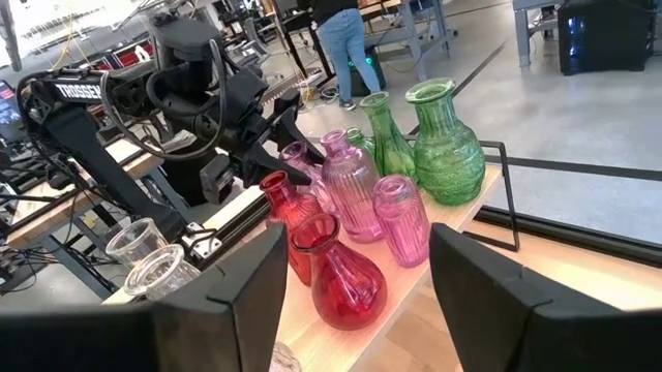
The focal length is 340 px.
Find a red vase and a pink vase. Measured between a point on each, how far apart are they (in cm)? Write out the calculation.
Red vase: pixel (348, 278), depth ≈ 28.4 cm
Pink vase: pixel (398, 203), depth ≈ 31.0 cm
Offset across the image ≈ 7.9 cm
Depth offset = 31.0 - 28.4 = 2.6 cm
Distance = √(offset across the image² + depth offset²) = √(7.9² + 2.6²) = 8.3 cm
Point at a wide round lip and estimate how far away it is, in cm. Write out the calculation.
Location: (428, 91)
Edges: (405, 98), (453, 82)
Size in the image = √((453 - 405)² + (98 - 82)²) = 51 px
Physical size ≈ 4.8 cm
Distance = focal length × physical size / size in the image = 340 × 4.8 / 51 = 32.0 cm
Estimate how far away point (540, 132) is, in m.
2.039
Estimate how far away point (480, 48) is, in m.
3.586
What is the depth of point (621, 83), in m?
2.122
